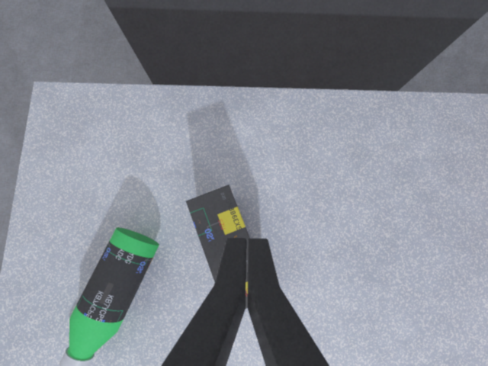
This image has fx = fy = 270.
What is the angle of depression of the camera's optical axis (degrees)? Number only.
80
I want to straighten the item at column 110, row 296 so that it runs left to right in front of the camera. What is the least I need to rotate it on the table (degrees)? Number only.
67
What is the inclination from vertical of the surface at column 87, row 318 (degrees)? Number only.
88
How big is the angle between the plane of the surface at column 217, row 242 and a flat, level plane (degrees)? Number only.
0
